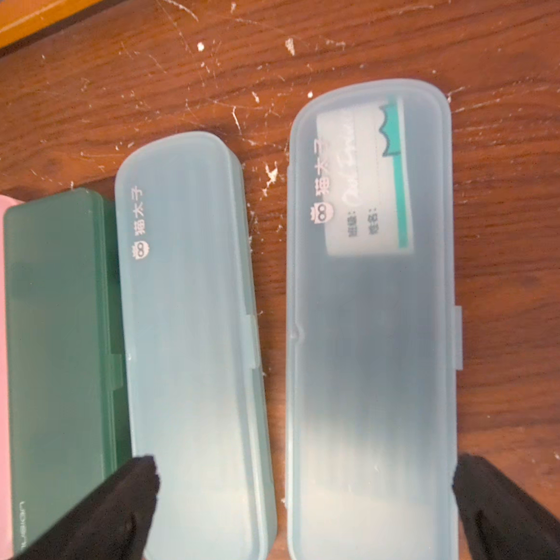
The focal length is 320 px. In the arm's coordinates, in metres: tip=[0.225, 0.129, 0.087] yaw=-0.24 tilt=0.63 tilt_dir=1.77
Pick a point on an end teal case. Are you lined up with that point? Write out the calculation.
End teal case: pixel (371, 327)
Spot straight below the gripper: (331, 420)
Gap right in the image ≈ 0.019 m
Gap up in the image ≈ 0.041 m
Image right, in the arm's axes = (cos(yaw), sin(yaw)) = (cos(-0.24), sin(-0.24)) = (0.971, -0.238)
Image up, in the arm's axes = (-sin(yaw), cos(yaw)) = (0.238, 0.971)
Move = gap right × image right + gap up × image up = 0.019 × (0.971, -0.238) + 0.041 × (0.238, 0.971) = (0.028, 0.035) m
Target = tip + move = (0.225, 0.129) + (0.028, 0.035) = (0.253, 0.164) m
Distance to move = √(0.028² + 0.035²) = 0.045 m
Lined up (within 0.02 m)? 0.045 ≥ 0.02, so no
